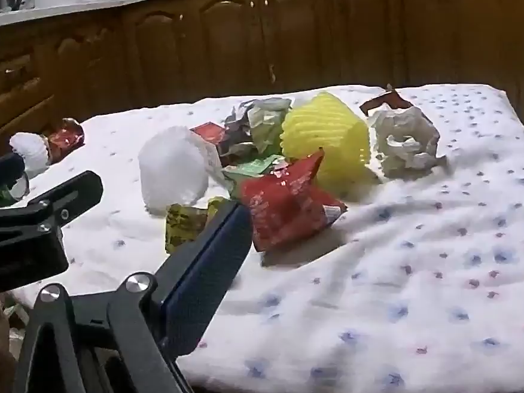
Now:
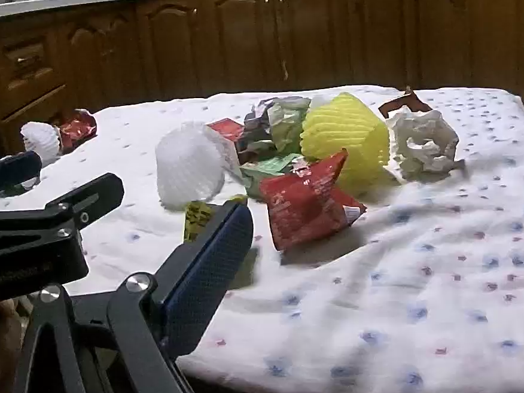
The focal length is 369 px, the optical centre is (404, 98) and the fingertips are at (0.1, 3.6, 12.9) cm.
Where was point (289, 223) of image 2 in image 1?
[268, 224]
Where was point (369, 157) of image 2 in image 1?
[350, 155]
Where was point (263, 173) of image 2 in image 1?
[244, 175]
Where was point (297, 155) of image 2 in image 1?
[278, 156]
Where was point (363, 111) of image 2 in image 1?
[343, 110]
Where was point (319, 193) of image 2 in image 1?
[297, 193]
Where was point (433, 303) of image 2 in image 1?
[414, 302]
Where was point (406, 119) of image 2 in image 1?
[386, 116]
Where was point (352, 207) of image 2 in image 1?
[332, 207]
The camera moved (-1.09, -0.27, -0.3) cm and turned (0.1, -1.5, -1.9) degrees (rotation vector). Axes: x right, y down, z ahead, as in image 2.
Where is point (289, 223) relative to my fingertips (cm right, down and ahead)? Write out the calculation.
Same point in image 1: (268, 224)
Lens distortion: too large to triangulate
Estimated depth ≈ 24.5 cm
Right of the camera ≈ -8.3 cm
Down from the camera ≈ 8.9 cm
From the fingertips = (right, down, depth) - fingertips = (-8.3, 8.9, 24.5) - (0.1, 3.6, 12.9) = (-8.4, 5.3, 11.6) cm
Between the fingers? no
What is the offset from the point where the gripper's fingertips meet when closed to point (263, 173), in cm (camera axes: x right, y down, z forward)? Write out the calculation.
Same point in image 1: (244, 175)
Lens distortion: too large to triangulate
Estimated depth ≈ 32.1 cm
Right of the camera ≈ -13.2 cm
Down from the camera ≈ 7.0 cm
From the fingertips = (right, down, depth) - fingertips = (-13.2, 7.0, 32.1) - (0.1, 3.6, 12.9) = (-13.3, 3.4, 19.2) cm
Between the fingers? no
